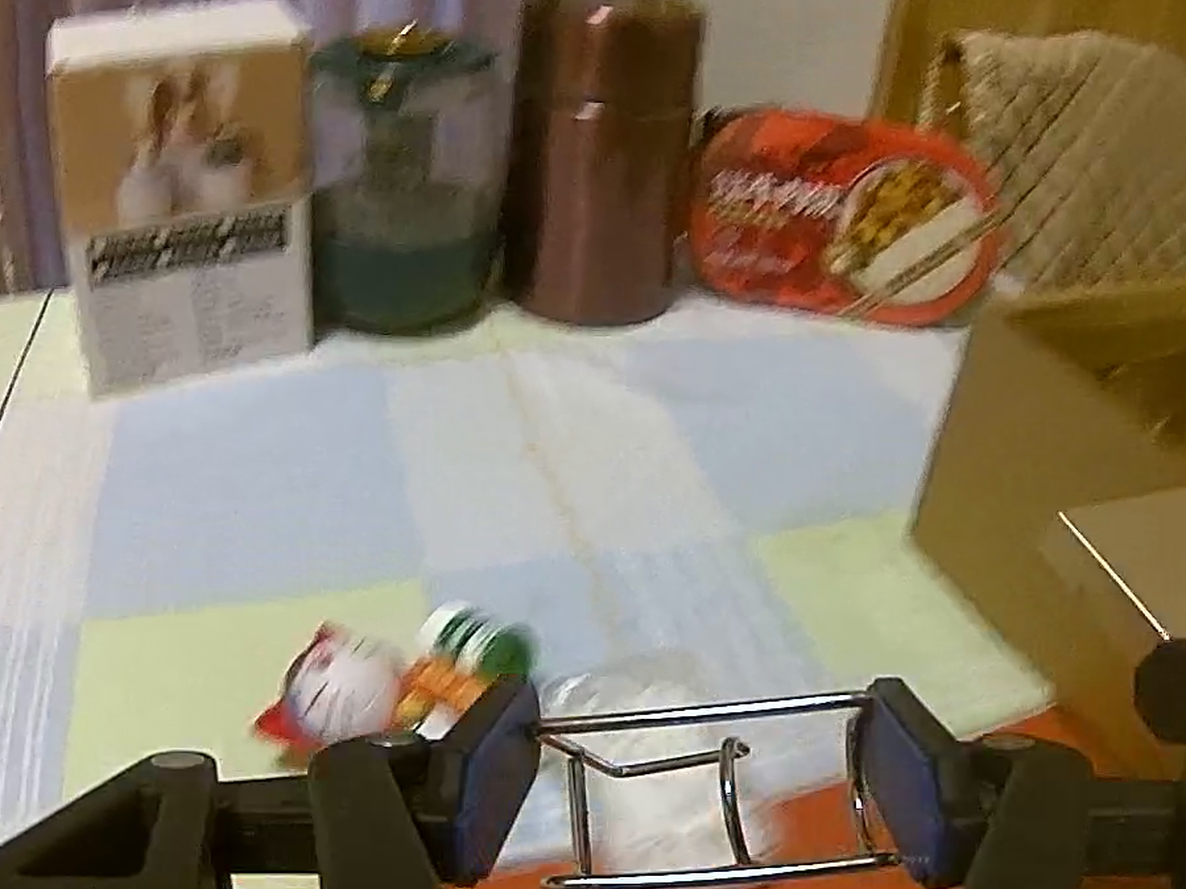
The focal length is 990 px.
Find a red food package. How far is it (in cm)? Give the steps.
Position in the image: (813, 211)
Edge pixels: (831, 313), (863, 121)
Span in pixels = sqrt((863 - 831)^2 + (313 - 121)^2) = 195 px
Physical span: about 12.7 cm
Distance from the camera = focal length * physical span / span in pixels = 990 * 12.7 / 195 = 64.5 cm
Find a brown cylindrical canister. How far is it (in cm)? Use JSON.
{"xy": [608, 67], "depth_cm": 51.0}
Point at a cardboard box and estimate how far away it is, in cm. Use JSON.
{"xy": [176, 115], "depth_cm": 40.3}
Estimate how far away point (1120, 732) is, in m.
0.353
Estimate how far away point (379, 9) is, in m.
1.210
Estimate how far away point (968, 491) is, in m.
0.415
